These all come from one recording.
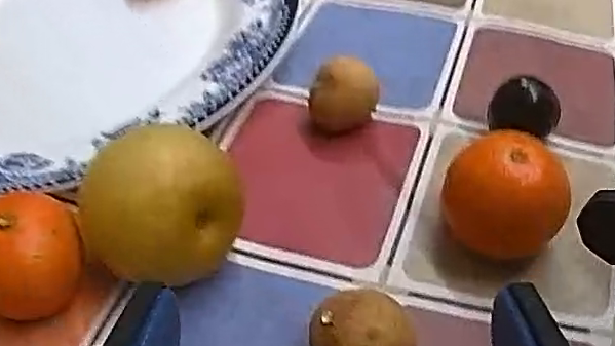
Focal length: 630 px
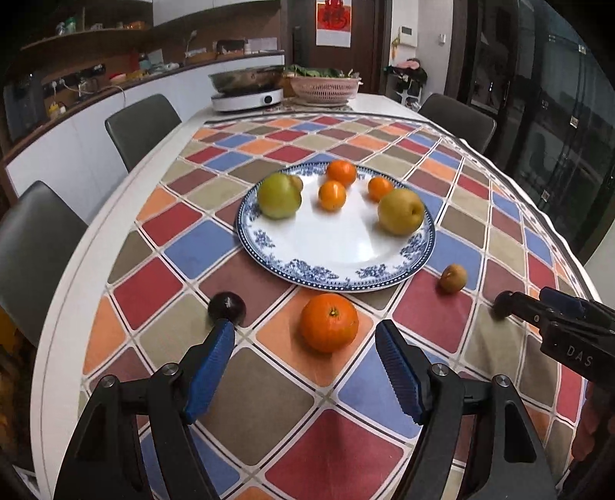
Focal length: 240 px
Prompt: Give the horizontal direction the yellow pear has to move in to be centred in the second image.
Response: left

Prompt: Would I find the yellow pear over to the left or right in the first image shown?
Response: left

